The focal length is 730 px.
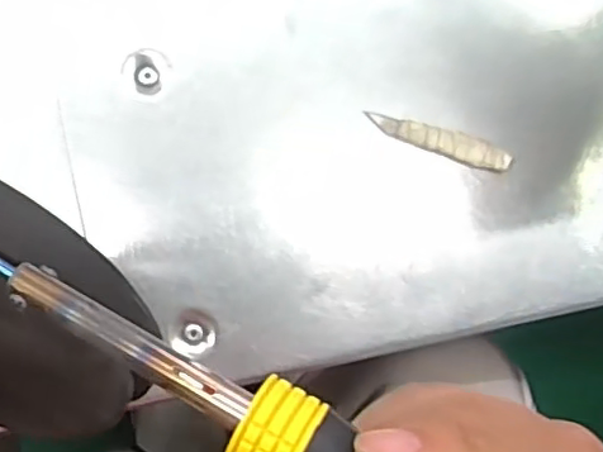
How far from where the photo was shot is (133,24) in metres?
0.352

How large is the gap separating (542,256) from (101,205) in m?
0.230

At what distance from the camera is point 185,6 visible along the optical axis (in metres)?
0.361

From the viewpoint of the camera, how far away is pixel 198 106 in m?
0.353

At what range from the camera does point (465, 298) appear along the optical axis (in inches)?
14.98

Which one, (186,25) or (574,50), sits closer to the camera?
(186,25)

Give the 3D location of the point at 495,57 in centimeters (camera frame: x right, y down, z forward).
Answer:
(9.7, -8.6, 39.4)

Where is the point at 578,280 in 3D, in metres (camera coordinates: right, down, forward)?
(0.142, 0.029, 0.401)

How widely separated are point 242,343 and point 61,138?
130 millimetres

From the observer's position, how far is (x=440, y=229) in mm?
382

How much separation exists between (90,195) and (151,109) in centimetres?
5.1

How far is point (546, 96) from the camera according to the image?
0.403m

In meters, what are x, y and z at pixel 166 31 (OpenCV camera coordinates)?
(-0.067, -0.095, 0.356)

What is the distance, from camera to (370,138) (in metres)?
0.373

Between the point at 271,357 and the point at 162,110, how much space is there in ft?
0.426

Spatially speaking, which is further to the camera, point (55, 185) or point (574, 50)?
point (574, 50)

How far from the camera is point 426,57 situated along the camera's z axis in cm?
38.5

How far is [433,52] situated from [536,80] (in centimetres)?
5.8

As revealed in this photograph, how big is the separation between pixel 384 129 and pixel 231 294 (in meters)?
0.113

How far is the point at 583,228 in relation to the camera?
16.18 inches
